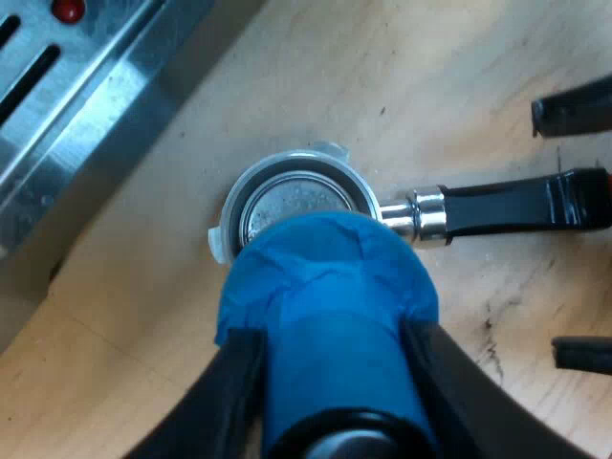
### is the surface at (18, 147) more distant from the lens than the surface at (50, 334)
Reply YES or NO.
NO

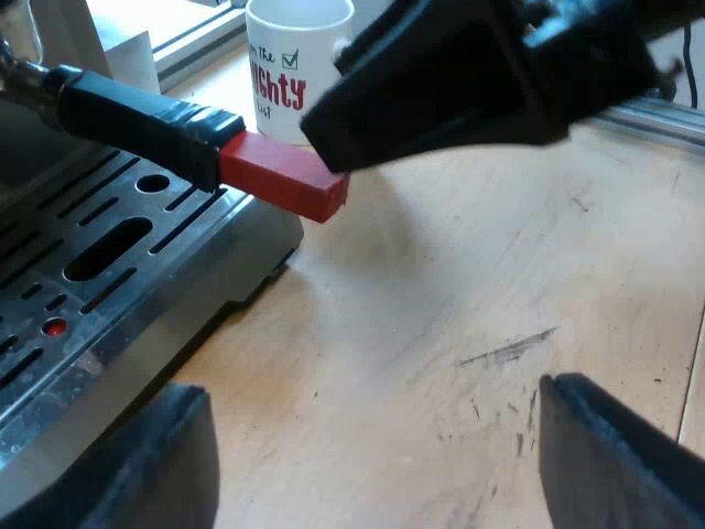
### is the surface at (165, 184) more distant from the lens than the surface at (116, 355)
Reply YES or NO.
YES

